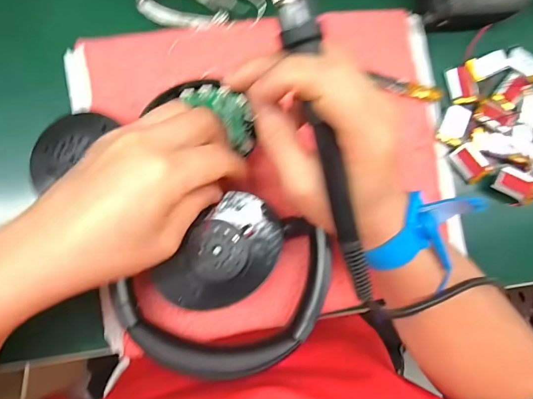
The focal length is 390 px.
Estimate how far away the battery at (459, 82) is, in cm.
32.7
